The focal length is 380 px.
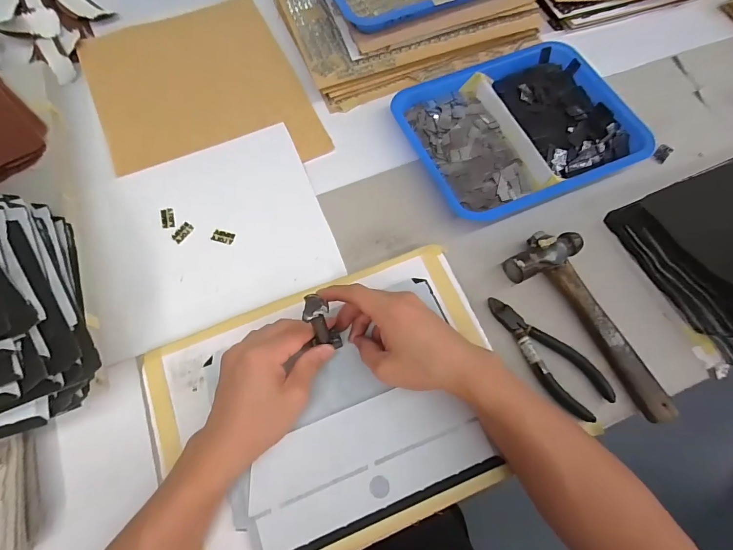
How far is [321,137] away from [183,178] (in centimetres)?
18.5

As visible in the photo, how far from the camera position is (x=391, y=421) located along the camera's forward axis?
35.5 centimetres

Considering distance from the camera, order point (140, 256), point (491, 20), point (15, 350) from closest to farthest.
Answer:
point (15, 350) → point (140, 256) → point (491, 20)

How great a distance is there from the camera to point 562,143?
47.9cm

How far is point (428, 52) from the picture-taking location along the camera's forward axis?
1.749 feet

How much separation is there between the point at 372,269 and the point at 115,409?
0.310 meters

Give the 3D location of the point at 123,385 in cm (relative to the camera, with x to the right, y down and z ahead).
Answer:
(-25.9, 11.8, 40.4)

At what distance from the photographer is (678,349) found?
38.8 centimetres

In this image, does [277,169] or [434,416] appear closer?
[434,416]

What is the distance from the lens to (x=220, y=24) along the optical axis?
58.0 centimetres

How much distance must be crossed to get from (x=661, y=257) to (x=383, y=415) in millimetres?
343

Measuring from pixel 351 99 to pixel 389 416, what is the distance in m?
0.422

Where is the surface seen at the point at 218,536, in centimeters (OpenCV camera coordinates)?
(-12.8, 22.6, 32.7)

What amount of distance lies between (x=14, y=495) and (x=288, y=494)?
9.30 inches

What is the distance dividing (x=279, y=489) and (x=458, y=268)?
0.286m

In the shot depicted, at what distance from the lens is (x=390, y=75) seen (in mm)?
530

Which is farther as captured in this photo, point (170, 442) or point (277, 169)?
point (277, 169)

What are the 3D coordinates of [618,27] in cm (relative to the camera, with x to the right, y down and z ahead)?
(39.6, -38.9, 59.5)

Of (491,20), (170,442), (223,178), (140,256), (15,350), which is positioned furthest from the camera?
(491,20)

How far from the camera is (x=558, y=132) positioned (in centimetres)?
48.7

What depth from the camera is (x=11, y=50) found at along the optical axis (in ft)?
1.852

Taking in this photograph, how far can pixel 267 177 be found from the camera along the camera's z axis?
1.595ft
